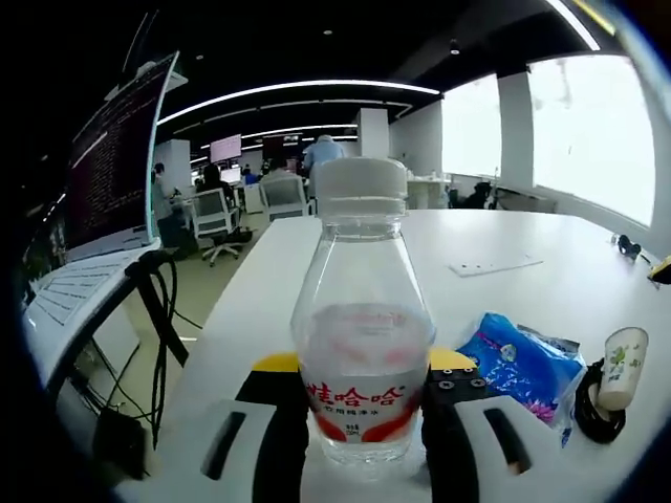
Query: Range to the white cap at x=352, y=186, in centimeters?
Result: 6
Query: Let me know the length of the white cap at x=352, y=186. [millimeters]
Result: 29
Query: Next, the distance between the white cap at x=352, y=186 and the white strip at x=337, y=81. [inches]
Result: 165
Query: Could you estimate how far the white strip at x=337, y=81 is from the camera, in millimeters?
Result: 2926
